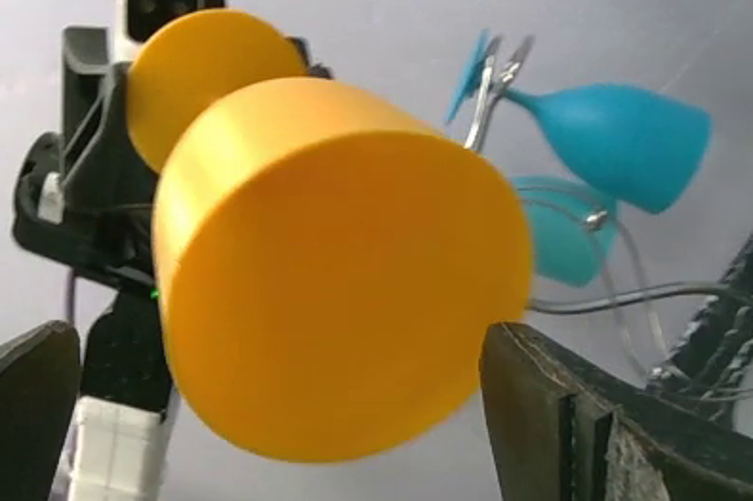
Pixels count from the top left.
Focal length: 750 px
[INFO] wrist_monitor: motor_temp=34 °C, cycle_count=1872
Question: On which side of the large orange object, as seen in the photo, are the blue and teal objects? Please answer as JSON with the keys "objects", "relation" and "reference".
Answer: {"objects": "blue and teal objects", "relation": "to the right of", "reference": "large orange object"}

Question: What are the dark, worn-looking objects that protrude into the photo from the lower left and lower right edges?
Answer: They appear to be the fingers of the gripper that carries the camera.

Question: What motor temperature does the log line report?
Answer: 34 °C

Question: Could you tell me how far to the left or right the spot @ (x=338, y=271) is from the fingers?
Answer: From here, 1.2 cm right.

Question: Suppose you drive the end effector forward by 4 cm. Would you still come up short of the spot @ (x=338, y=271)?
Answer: No

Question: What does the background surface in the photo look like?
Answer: A plain, pale grey surface.

